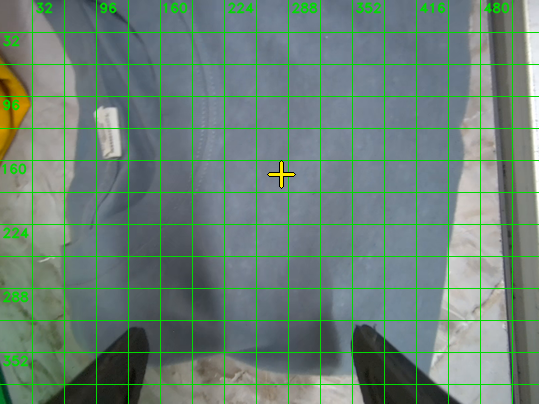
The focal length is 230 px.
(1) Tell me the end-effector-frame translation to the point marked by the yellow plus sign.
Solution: Right by 0.6 inches / up by 2.0 inches / forward by 1.7 inches.
